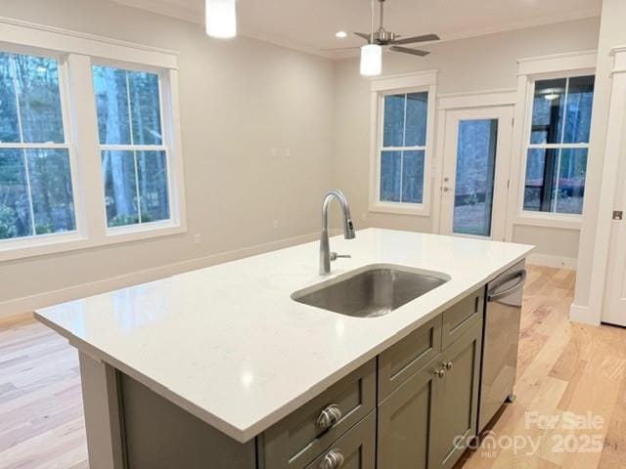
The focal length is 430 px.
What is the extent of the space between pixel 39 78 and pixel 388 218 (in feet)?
15.5

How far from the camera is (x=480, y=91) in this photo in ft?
18.1

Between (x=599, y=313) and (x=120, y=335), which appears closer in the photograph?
(x=120, y=335)

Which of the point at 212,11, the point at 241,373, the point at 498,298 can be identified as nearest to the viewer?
the point at 241,373

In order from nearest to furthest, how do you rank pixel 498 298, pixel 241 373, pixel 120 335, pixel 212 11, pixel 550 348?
pixel 241 373 → pixel 120 335 → pixel 212 11 → pixel 498 298 → pixel 550 348

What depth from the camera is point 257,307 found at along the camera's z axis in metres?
1.47

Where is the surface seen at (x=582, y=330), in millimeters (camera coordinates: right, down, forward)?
(2167, 775, 3428)

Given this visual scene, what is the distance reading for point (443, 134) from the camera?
233 inches

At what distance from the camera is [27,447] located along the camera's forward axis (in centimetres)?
210

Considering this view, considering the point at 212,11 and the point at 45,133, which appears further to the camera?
the point at 45,133

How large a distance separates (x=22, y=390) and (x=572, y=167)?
5.76m

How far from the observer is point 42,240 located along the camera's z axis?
394 centimetres

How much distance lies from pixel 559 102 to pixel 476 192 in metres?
1.44

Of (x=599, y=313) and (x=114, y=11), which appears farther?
(x=114, y=11)

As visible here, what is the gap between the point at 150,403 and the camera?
1.15m

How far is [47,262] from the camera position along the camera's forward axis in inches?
154

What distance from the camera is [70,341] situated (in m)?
1.29

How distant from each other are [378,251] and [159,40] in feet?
12.0

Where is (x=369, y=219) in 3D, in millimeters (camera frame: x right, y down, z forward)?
(902, -243, 6832)

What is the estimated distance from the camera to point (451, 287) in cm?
166

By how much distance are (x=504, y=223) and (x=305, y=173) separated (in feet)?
9.54

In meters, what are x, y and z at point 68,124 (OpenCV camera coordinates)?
(-2.29, -1.03, 4.00)

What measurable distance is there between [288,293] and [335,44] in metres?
5.42
